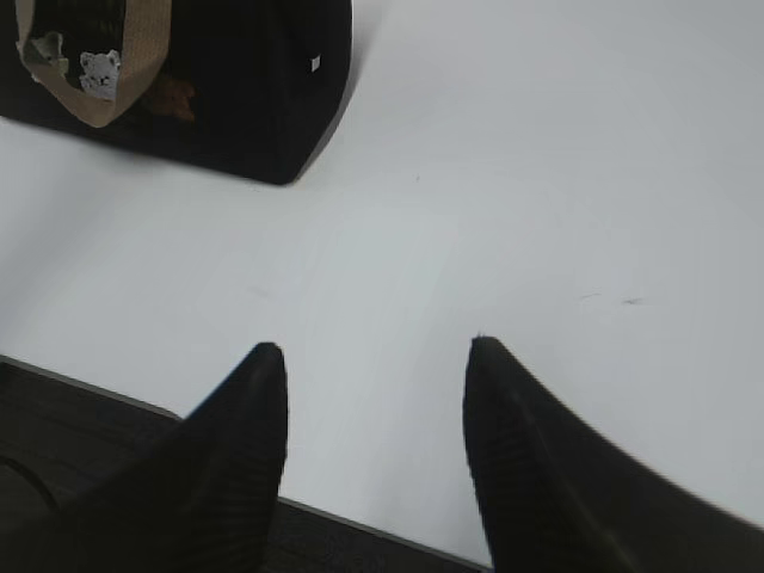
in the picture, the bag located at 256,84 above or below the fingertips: above
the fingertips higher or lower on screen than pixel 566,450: higher
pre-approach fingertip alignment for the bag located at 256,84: left 0.073 m; up 0.023 m
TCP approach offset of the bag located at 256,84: 0.295 m
